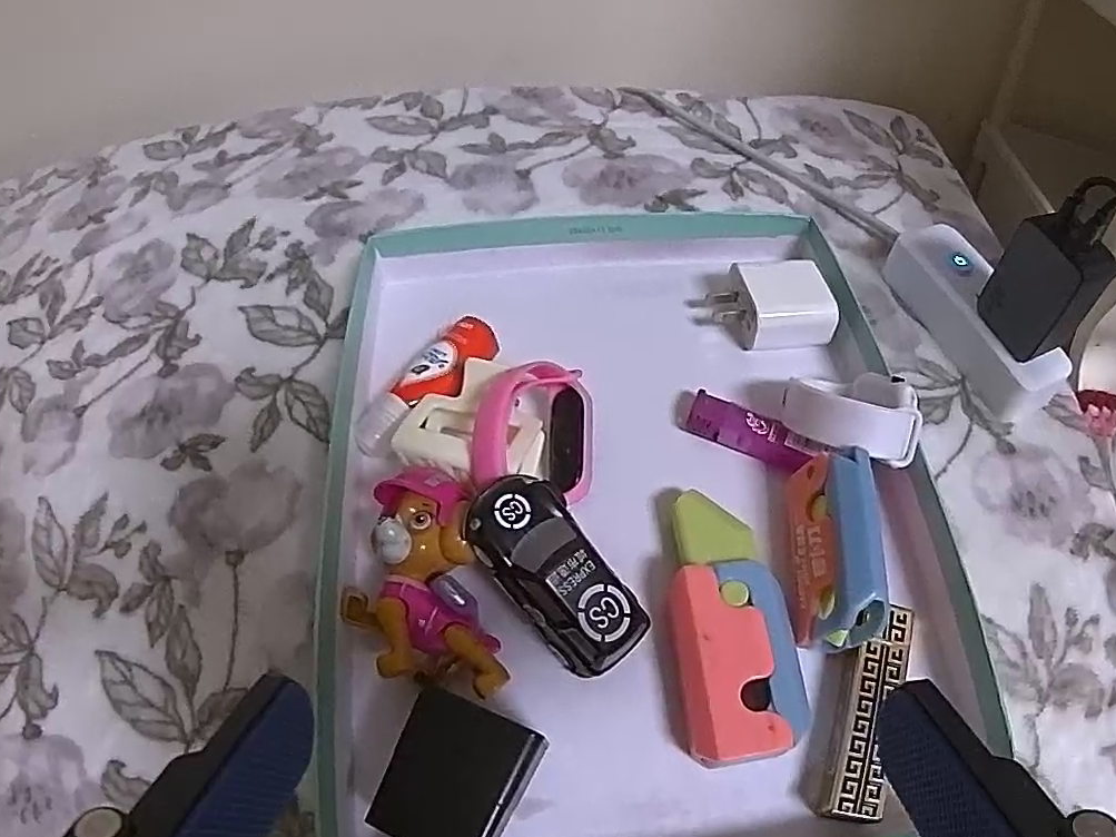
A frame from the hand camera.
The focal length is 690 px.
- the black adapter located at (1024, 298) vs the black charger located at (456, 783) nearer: black charger
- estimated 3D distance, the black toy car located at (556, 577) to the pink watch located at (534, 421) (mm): 75
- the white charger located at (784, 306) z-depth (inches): 11.6
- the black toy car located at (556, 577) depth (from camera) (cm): 21.1
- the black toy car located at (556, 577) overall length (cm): 7.1
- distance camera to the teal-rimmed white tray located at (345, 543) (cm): 24.4
